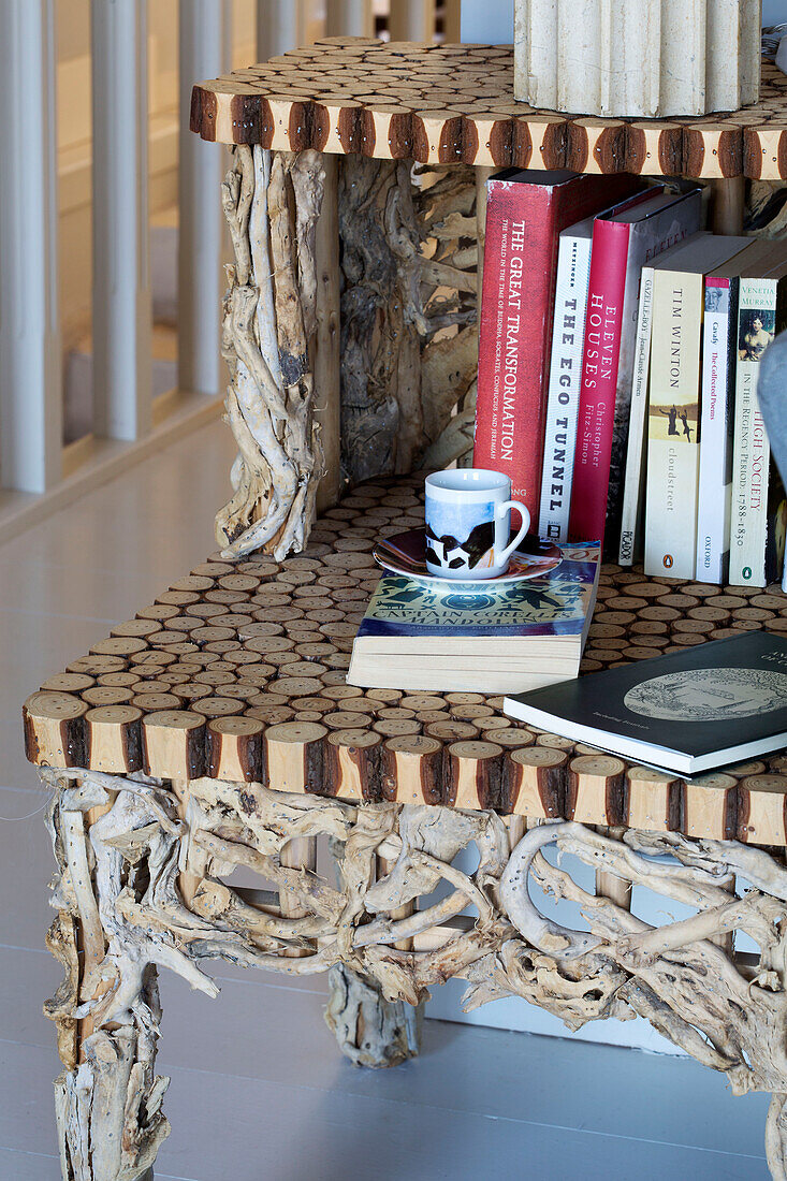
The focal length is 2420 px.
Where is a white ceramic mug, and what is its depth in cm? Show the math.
Pixel: (470, 523)
Edges: (467, 581), (471, 468)
Size in the image = √((471 - 467)² + (581 - 468)²) = 113 px
True size ≈ 6.8 cm
Distance = focal length · true size / size in the image = 2420 · 6.8 / 113 = 145.6 cm
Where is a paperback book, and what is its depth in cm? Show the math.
Pixel: (618, 351)
Edges: (583, 535), (646, 191)
Size in the image = √((646 - 583)² + (535 - 191)²) = 350 px
True size ≈ 22.2 cm
Distance = focal length · true size / size in the image = 2420 · 22.2 / 350 = 153.5 cm
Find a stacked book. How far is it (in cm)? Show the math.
Pixel: (478, 629)
Edges: (352, 653), (591, 611)
Size in the image = √((591 - 352)² + (653 - 611)²) = 243 px
True size ≈ 13.9 cm
Distance = focal length · true size / size in the image = 2420 · 13.9 / 243 = 138.4 cm
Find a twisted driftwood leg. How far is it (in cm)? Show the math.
Pixel: (273, 350)
Edges: (270, 552), (273, 155)
Size in the image = √((273 - 270)² + (552 - 155)²) = 397 px
True size ≈ 25.0 cm
Distance = focal length · true size / size in the image = 2420 · 25.0 / 397 = 152.4 cm
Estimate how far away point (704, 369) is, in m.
1.505
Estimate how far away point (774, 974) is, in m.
1.329
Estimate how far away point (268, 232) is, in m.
1.499
